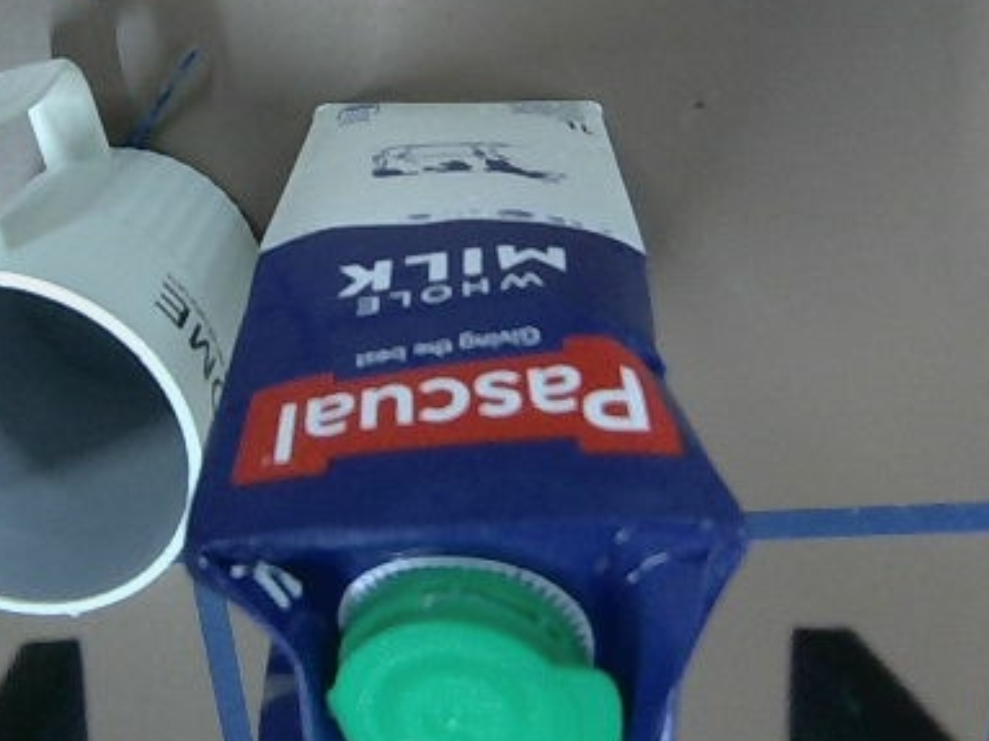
- Need the vertical delta between the gripper's pointing axis and the milk at <466, 419> in end-effector coordinates. No need to be exact.
- 32 mm up
- How much left-right adjustment before the fingers are lined up with the milk at <466, 419>? No need to be exact.
- 5 mm to the right
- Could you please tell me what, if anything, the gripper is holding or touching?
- Nothing, as far as can be seen.
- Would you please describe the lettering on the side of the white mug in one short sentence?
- The white mug has dark capital letters on its side, and the visible part includes "OME".
- Estimate how much forward motion is left before the fingertips draw even with the milk at <466, 419>. No need to be exact.
- 5 mm
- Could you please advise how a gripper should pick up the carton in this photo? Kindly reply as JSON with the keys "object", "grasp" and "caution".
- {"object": "carton", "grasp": "hold it by two opposite sides of the body", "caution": "keep it upright and avoid squeezing hard, as it may contain liquid"}
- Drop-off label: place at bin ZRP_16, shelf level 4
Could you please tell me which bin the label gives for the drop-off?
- Bin ZRP_16
